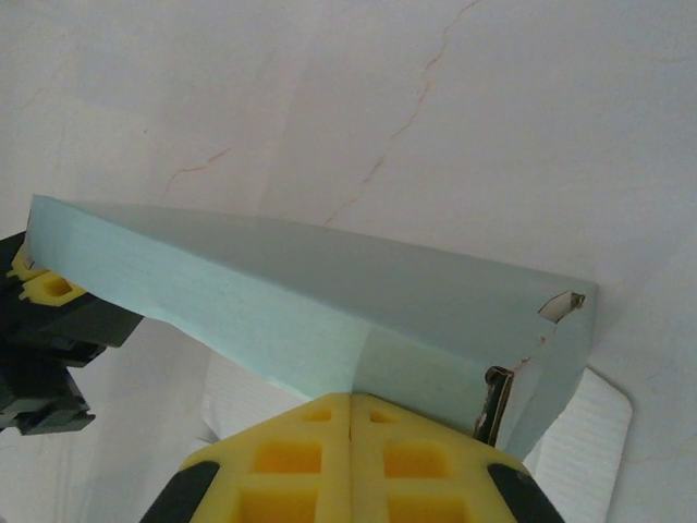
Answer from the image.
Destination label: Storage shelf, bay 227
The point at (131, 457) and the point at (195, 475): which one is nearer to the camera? The point at (195, 475).
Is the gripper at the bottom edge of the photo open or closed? Closed
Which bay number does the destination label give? Bay 227
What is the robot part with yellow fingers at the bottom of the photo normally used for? It is used to grasp and move objects.
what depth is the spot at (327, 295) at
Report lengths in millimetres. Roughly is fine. Around 101 mm.
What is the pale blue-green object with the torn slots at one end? A box
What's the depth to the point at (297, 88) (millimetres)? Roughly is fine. Around 267 mm.
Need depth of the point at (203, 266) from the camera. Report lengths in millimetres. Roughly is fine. Around 123 mm.
